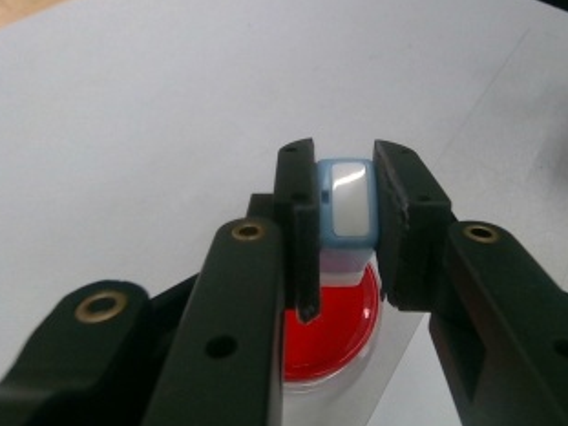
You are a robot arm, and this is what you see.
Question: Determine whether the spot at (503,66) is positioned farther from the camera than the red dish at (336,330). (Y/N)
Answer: Y

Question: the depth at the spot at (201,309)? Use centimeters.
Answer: 6.1 cm

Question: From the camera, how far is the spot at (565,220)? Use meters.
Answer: 0.225 m

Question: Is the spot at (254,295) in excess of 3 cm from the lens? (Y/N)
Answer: Y

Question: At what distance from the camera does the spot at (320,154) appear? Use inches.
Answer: 9.5 in

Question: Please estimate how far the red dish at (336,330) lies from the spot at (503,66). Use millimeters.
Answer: 265 mm

